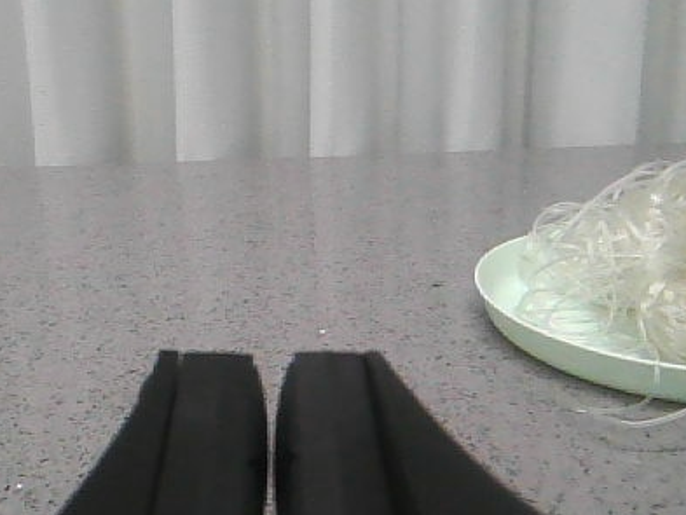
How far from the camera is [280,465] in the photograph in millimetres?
98

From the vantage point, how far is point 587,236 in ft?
1.412

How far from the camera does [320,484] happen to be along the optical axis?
3.52 inches

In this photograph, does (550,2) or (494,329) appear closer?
(494,329)

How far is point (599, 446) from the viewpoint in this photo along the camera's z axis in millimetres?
328

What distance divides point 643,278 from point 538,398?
0.071 meters

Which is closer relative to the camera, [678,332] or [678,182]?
[678,332]

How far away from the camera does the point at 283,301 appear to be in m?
0.462

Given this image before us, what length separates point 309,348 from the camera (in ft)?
1.332

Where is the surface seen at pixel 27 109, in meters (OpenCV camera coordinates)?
(-0.291, -0.137, 0.766)

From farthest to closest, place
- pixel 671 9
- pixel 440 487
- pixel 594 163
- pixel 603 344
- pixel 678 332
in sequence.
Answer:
pixel 671 9
pixel 594 163
pixel 603 344
pixel 678 332
pixel 440 487

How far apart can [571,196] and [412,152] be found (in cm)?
20.3

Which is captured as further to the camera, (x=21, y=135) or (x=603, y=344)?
(x=21, y=135)

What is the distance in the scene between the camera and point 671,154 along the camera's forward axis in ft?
2.564

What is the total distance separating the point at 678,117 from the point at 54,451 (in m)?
0.701

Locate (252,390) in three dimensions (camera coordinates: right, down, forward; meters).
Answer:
(-0.011, 0.016, 0.105)

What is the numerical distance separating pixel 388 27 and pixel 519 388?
1.611ft

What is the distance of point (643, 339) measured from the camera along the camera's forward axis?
14.71 inches

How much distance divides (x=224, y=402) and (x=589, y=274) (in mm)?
351

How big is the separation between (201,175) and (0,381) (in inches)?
15.40

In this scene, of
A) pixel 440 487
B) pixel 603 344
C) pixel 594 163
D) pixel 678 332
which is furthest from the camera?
pixel 594 163

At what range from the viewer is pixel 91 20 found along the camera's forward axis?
29.54 inches

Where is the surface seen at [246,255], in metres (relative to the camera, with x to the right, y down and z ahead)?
(-0.060, -0.001, 0.534)
